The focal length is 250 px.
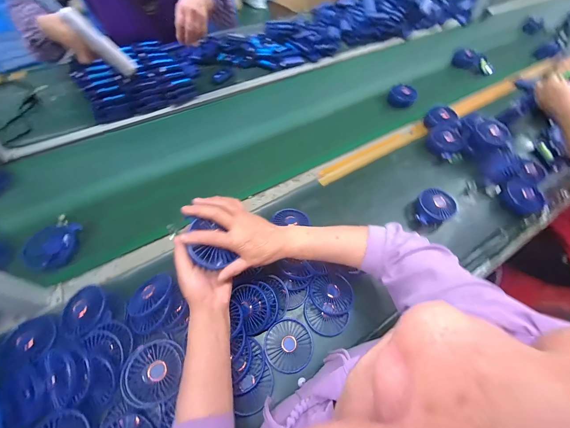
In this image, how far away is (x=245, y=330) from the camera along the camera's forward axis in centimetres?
45.0

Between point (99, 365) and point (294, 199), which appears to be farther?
point (294, 199)

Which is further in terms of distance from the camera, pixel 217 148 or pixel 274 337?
pixel 217 148

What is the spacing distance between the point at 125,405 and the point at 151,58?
0.971m

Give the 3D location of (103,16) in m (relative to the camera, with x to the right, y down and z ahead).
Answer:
(-0.624, -0.677, 0.870)

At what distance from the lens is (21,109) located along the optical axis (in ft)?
2.251

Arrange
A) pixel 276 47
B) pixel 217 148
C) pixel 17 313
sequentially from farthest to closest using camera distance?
pixel 276 47 → pixel 217 148 → pixel 17 313

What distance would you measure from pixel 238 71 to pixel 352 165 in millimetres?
551

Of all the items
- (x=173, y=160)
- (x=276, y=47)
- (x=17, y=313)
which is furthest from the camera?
(x=276, y=47)

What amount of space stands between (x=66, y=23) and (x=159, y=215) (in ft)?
1.717

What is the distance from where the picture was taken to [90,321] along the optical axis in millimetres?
448

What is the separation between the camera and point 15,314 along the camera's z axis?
0.456 m

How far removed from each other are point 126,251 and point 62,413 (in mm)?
267

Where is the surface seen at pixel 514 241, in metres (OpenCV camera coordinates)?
(0.551, 0.066, 0.607)

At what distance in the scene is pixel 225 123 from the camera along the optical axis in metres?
0.719

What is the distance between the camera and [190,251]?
36.8cm

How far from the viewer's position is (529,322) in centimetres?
20.8

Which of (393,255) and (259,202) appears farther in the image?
(259,202)

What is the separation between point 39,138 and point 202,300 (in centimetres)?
77.4

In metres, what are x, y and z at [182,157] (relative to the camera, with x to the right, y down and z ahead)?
(-0.267, -0.146, 0.656)

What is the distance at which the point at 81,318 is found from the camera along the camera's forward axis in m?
0.450

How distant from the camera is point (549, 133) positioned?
75.6 centimetres

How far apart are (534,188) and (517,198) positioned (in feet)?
0.158
